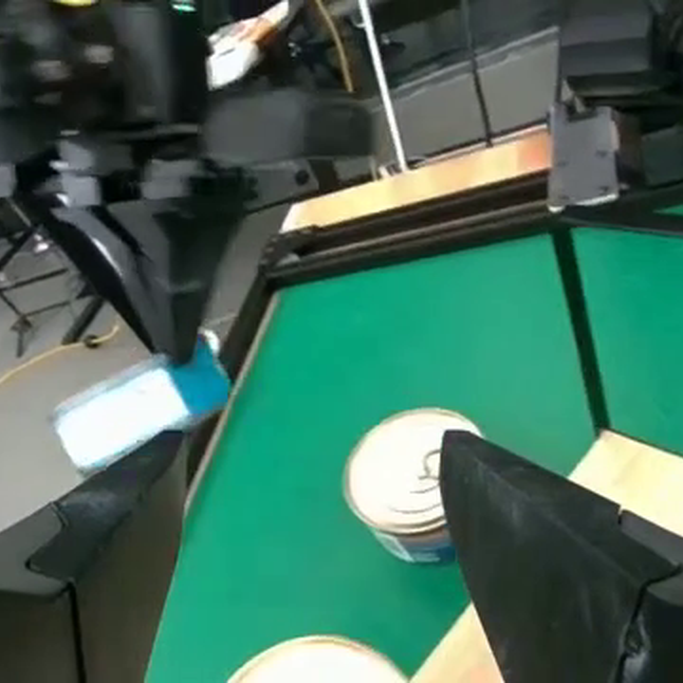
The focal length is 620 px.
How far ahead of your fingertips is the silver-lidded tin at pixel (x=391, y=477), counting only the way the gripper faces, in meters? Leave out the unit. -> 0.208
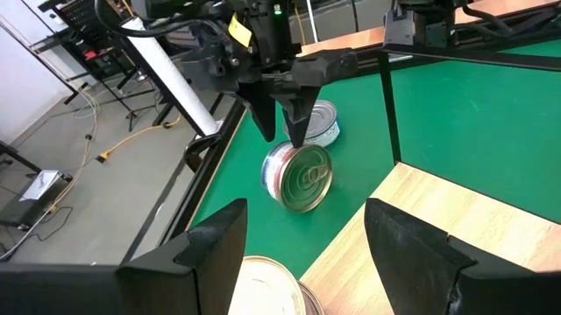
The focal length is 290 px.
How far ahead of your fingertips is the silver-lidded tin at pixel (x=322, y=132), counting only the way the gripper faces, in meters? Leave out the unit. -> 0.295
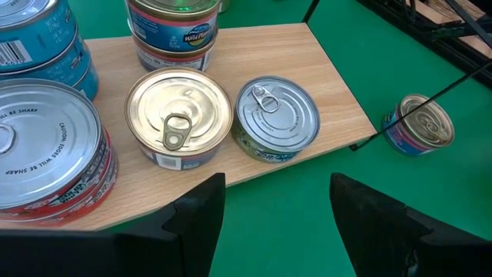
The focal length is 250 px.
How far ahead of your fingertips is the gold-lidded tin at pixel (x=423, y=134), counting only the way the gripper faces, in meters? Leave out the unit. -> 0.222
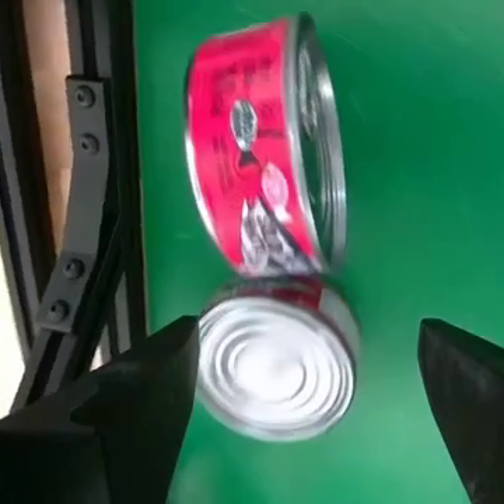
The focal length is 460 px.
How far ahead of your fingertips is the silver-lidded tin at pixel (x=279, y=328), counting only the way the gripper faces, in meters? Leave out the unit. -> 0.086
